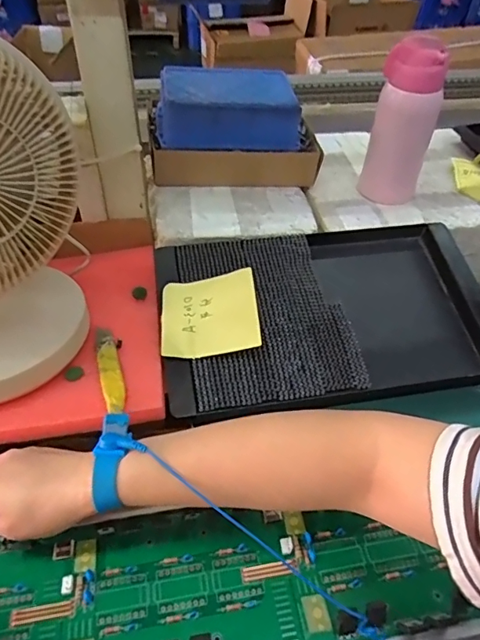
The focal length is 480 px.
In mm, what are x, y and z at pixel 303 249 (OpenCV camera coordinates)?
(78, -86, 579)

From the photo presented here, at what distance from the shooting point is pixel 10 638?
354mm

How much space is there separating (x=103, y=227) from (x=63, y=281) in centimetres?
10.8

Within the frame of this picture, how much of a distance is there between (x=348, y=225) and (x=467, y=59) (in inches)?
37.92

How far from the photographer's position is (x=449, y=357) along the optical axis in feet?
1.741

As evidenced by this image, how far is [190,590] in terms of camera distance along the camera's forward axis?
1.246ft

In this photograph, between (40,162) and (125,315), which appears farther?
(125,315)

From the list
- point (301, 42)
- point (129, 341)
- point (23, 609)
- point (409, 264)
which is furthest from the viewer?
point (301, 42)

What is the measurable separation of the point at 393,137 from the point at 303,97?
0.630 m

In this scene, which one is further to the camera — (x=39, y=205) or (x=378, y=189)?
(x=378, y=189)

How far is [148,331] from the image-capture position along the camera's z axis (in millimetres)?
518

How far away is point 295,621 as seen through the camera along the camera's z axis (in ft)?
1.206

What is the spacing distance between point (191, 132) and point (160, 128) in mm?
47

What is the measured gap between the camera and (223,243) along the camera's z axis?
575mm

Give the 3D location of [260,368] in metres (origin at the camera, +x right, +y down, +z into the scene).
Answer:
(0.020, 0.049, 0.485)

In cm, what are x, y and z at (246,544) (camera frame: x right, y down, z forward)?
(0.6, 19.0, 40.2)

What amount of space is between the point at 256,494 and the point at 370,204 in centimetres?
47.9

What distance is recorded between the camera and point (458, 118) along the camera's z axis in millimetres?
1080

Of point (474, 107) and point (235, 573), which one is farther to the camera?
point (474, 107)

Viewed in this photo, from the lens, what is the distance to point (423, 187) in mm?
711

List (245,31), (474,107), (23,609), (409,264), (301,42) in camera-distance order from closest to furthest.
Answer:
1. (23,609)
2. (409,264)
3. (474,107)
4. (301,42)
5. (245,31)

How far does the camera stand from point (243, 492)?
0.333 metres

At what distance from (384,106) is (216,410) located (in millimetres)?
445
